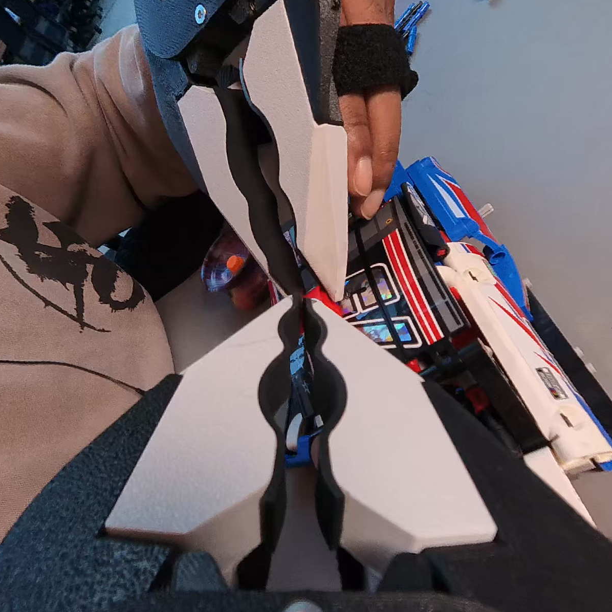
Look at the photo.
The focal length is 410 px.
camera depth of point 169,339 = 0.384 meters
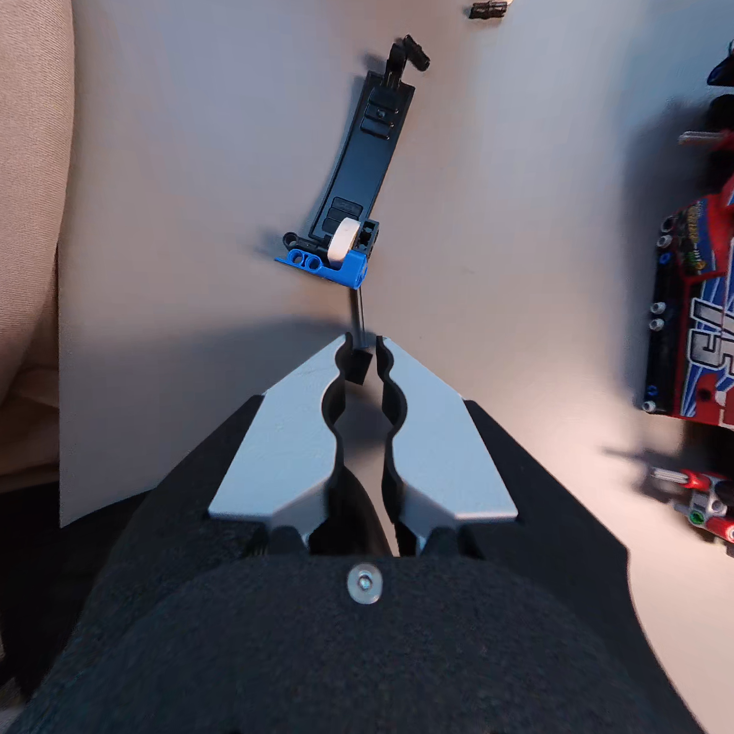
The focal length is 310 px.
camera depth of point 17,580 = 0.144 meters
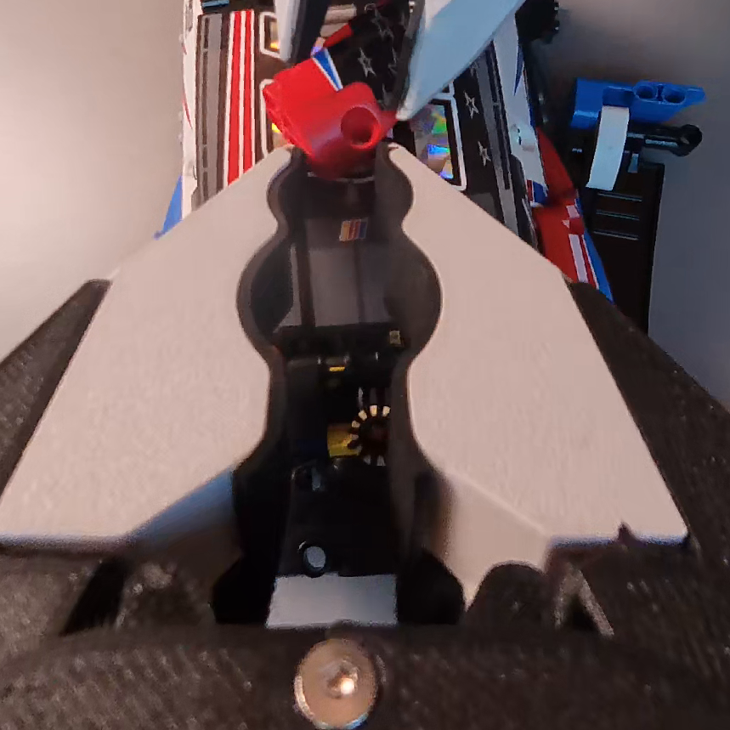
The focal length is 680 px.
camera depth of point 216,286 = 0.093 meters
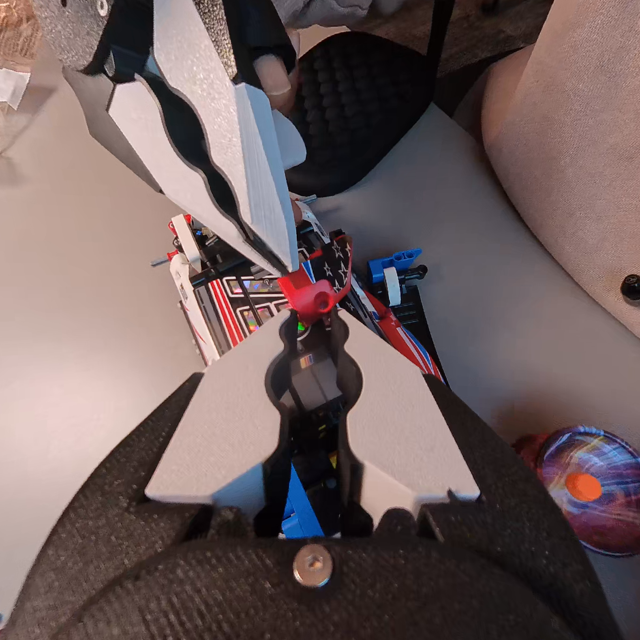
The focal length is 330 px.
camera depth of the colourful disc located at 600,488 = 0.148 meters
